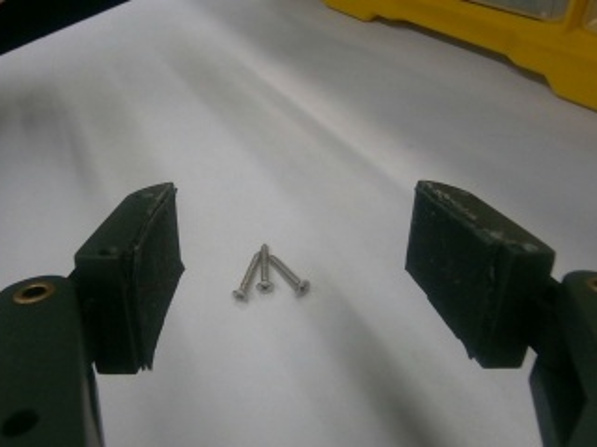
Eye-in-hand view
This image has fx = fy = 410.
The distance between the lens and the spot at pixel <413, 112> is twenty-two centimetres.
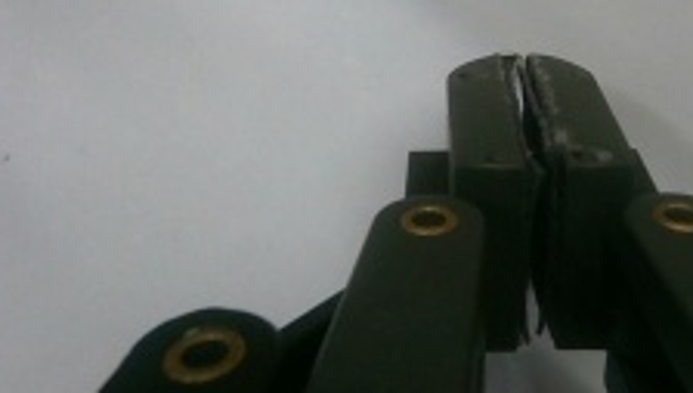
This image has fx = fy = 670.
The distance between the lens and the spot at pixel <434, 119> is eleven centimetres.
